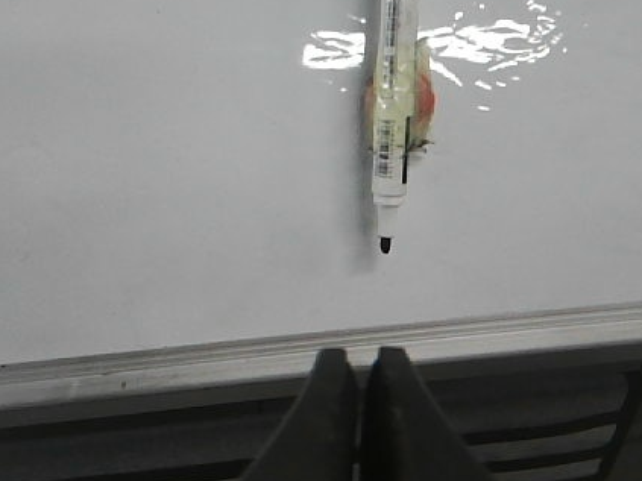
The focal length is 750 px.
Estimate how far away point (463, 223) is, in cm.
33.2
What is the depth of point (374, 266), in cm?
32.9
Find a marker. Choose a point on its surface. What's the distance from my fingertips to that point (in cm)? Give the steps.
Where the fingertips would meet: pixel (359, 402), depth ≈ 11.6 cm
Marker: pixel (393, 113), depth ≈ 29.6 cm
Forward = object depth − fingertip depth = 29.6 − 11.6 = 18.0 cm
Right of the fingertips ≈ 1.3 cm
Down from the fingertips ≈ -6.3 cm
Total distance = √(forward² + right² + down²) = √(18.0² + 1.3² + (-6.3)²) = 19.1 cm
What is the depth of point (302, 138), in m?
0.315
